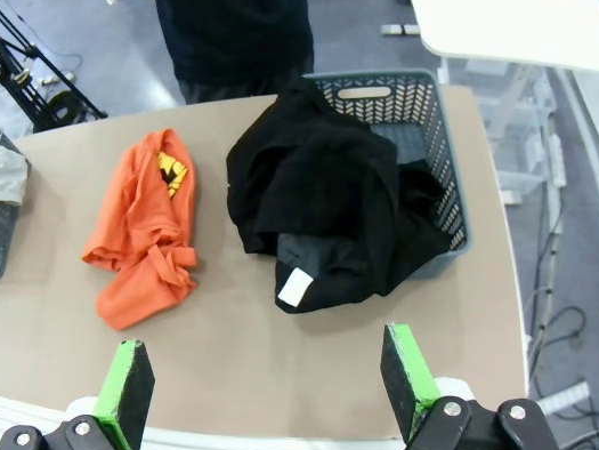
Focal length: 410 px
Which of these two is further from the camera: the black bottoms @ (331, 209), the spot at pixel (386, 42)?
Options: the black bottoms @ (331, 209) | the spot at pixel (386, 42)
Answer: the spot at pixel (386, 42)
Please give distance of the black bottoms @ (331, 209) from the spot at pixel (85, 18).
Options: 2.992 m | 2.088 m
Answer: 2.992 m
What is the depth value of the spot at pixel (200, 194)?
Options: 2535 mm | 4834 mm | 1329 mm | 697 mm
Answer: 697 mm
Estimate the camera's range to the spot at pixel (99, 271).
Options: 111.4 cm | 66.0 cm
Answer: 66.0 cm
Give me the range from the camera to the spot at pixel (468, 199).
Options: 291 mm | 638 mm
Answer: 638 mm
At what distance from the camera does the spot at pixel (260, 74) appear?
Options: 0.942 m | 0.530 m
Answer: 0.942 m
